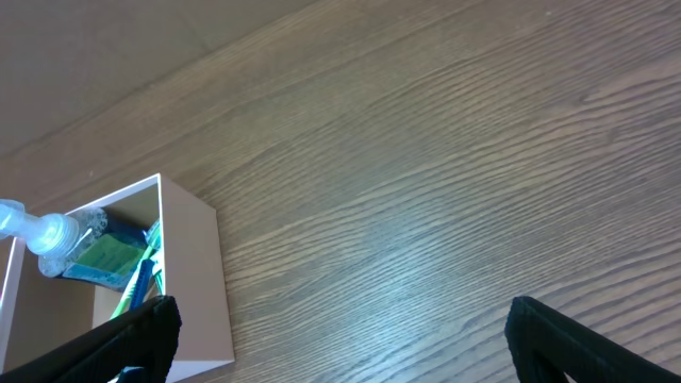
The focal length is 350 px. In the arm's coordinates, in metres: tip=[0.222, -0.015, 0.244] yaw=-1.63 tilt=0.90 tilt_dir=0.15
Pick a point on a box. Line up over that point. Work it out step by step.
Box: at (53, 309)
Going straight down, the gripper lands at: (407, 344)
Gap right in the picture ~ -0.385 m
Gap up in the picture ~ 0.032 m
Picture right, in the arm's axes = (cos(yaw), sin(yaw)) = (cos(-1.63), sin(-1.63)) = (-0.059, -0.998)
Picture up, in the arm's axes = (-sin(yaw), cos(yaw)) = (0.998, -0.059)
Move = gap right * picture right + gap up * picture up = -0.385 * (-0.059, -0.998) + 0.032 * (0.998, -0.059) = (0.055, 0.382) m
New position = tip + move = (0.222, -0.015) + (0.055, 0.382) = (0.277, 0.367) m
Length of the move = sqrt(0.055**2 + 0.382**2) = 0.386 m
Lined up already (within 0.02 m)? 0.386 >= 0.02, so no
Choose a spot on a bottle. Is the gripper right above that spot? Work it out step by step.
Bottle: at (88, 246)
Going straight down, the gripper lands at: (407, 344)
Gap right in the picture ~ -0.308 m
Gap up in the picture ~ 0.088 m
Picture right, in the arm's axes = (cos(yaw), sin(yaw)) = (cos(-1.63), sin(-1.63)) = (-0.059, -0.998)
Picture up, in the arm's axes = (-sin(yaw), cos(yaw)) = (0.998, -0.059)
Move = gap right * picture right + gap up * picture up = -0.308 * (-0.059, -0.998) + 0.088 * (0.998, -0.059) = (0.106, 0.302) m
New position = tip + move = (0.222, -0.015) + (0.106, 0.302) = (0.328, 0.287) m
Length of the move = sqrt(0.106**2 + 0.302**2) = 0.320 m
Lined up (within 0.02 m)? 0.320 >= 0.02, so no
